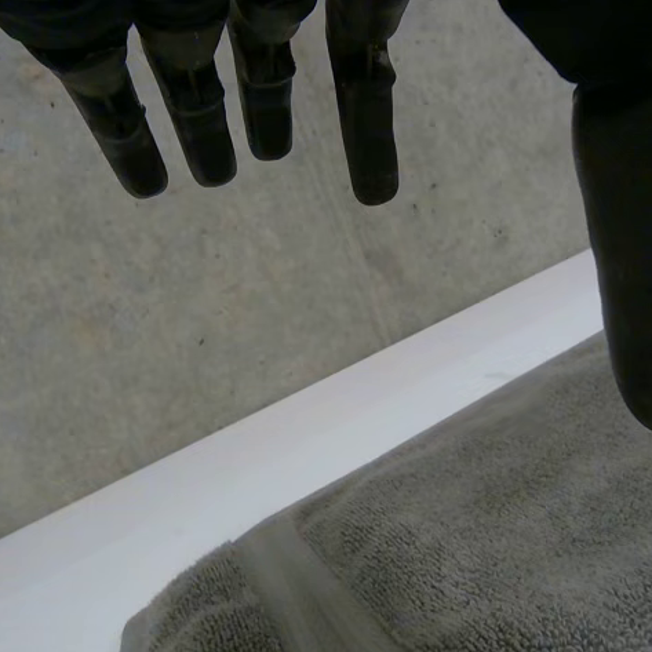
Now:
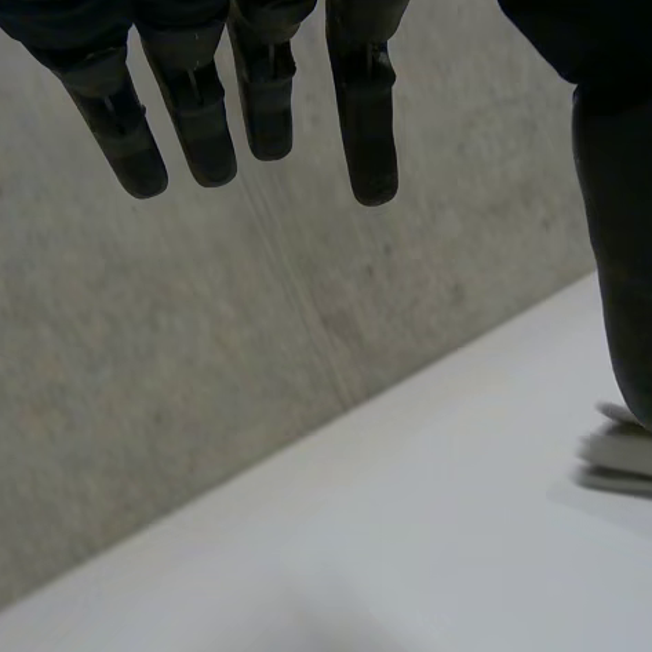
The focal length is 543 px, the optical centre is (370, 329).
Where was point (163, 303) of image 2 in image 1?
[210, 228]
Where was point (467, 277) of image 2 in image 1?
[512, 220]
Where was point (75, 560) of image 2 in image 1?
[121, 471]
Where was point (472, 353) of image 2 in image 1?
[512, 296]
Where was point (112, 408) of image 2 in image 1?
[158, 329]
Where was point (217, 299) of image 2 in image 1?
[262, 227]
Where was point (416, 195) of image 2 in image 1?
[466, 131]
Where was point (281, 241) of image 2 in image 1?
[328, 172]
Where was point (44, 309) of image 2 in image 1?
[95, 226]
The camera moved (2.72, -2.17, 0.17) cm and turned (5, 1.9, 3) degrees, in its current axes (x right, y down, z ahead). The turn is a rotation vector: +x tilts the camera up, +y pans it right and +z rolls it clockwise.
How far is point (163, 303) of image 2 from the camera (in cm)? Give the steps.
In image 1: (210, 228)
Lens distortion: small
With the camera's turn undone = (210, 228) rotated by (-5, -1.9, -3) degrees = (188, 284)
Parallax in x = 188 - 163 = 25 px
Pixels from centre = 188 - 370 = -182 px
Depth = (focal length × move right - pixels from centre × move ahead) / parallax = (543 × 2.72 - (-182) × 0.17) / 25 = (1476.96 - (-30.94)) / 25 = 1507.9 / 25 = 60.3 cm
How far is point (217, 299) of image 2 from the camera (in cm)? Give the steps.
In image 1: (262, 227)
Lens distortion: small
With the camera's turn undone = (262, 227) rotated by (-5, -1.9, -3) degrees = (241, 281)
Parallax in x = 241 - 217 = 24 px
Pixels from centre = 241 - 370 = -129 px
Depth = (focal length × move right - pixels from centre × move ahead) / parallax = (543 × 2.72 - (-129) × 0.17) / 24 = (1476.96 - (-21.93)) / 24 = 1498.89 / 24 = 62.5 cm
